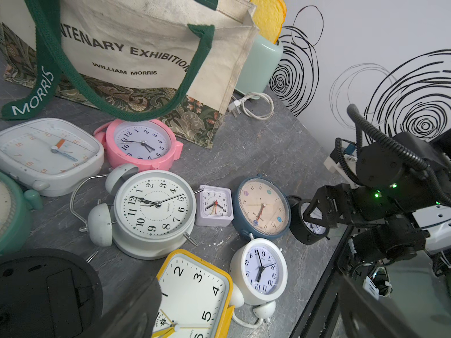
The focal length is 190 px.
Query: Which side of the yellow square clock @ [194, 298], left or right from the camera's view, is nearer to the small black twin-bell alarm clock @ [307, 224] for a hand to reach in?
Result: right
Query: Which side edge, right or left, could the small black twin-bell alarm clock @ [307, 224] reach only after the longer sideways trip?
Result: left
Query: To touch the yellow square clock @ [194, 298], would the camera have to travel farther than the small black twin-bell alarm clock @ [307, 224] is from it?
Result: no
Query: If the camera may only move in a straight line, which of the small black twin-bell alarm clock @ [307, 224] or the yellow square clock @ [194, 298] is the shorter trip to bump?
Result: the yellow square clock
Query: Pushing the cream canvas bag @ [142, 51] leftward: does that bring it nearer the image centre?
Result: no
